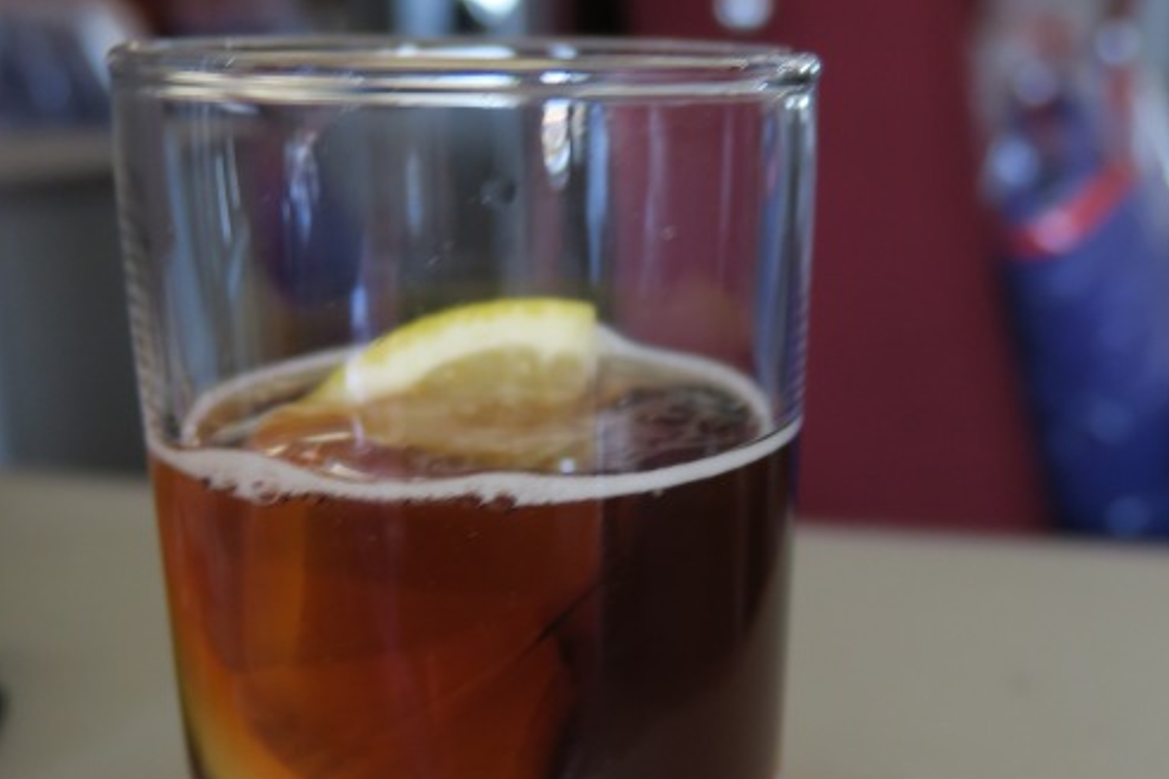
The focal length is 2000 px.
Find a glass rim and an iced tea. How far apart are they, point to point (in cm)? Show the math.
Glass rim: pixel (457, 67), depth ≈ 16.5 cm
Iced tea: pixel (483, 746), depth ≈ 17.6 cm
Offset in the image plane ≈ 5.7 cm
Depth offset = 17.6 − 16.5 = 1.1 cm
Distance = √(offset in the image plane² + depth offset²) = √(5.7² + 1.1²) = 5.8 cm
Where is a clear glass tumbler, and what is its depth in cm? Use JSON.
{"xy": [476, 618], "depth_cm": 17.3}
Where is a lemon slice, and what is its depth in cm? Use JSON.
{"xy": [409, 635], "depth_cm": 17.3}
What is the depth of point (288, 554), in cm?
17.6
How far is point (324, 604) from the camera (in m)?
0.175
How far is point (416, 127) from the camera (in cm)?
16.9
